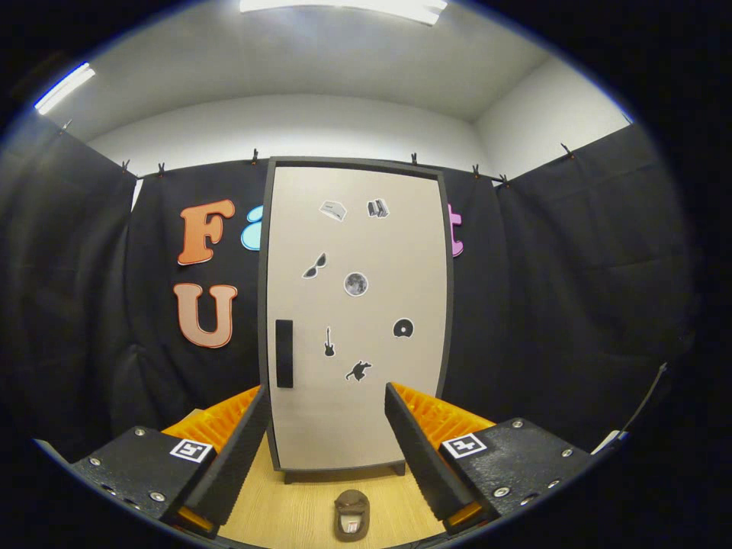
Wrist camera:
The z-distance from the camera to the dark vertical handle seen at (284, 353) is 15.4 inches.
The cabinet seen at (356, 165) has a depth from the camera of 18.9 inches.
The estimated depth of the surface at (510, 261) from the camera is 43.0 inches.
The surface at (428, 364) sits 18.7 inches from the camera.
